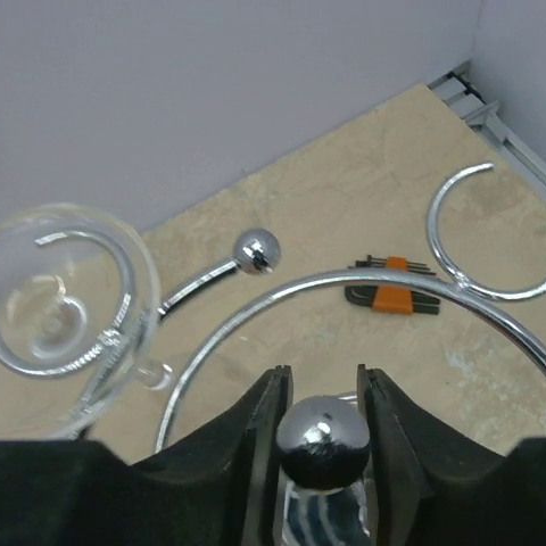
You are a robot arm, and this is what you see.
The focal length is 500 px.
How distant is the ball knob seen at (321, 432) from the gripper fingertips? Answer: ~49 mm.
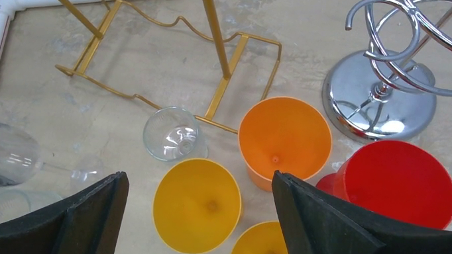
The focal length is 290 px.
How distant is the gold rack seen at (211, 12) from the gripper fingertips? Answer: ~183 mm.
